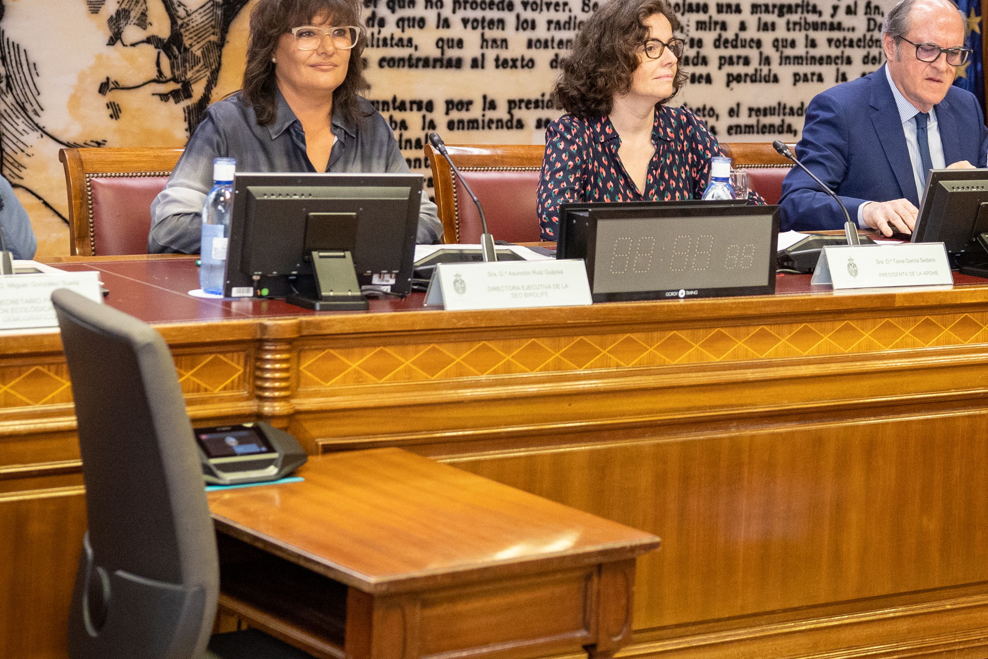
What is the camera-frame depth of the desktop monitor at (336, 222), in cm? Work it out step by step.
Edge pixels: (228, 235), (419, 235)
True size parallel to the image plane ≈ 29.8 cm
Apparent size = 419 − 228 = 191 px
Focal length ≈ 1930 px
Depth = focal length × true size / apparent size = 1930 × 29.8 / 191 = 301.1 cm
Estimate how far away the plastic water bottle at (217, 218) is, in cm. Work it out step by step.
Edge pixels: (222, 157), (208, 295)
True size parallel to the image plane ≈ 22.2 cm
Apparent size = √((222 − 208)² + (295 − 157)²) = 139 px
Depth = focal length × true size / apparent size = 1930 × 22.2 / 139 = 308.2 cm
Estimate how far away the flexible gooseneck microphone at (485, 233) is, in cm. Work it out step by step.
Edge pixels: (436, 131), (496, 260)
True size parallel to the image plane ≈ 23.6 cm
Apparent size = √((496 − 436)² + (260 − 131)²) = 142 px
Depth = focal length × true size / apparent size = 1930 × 23.6 / 142 = 320.8 cm
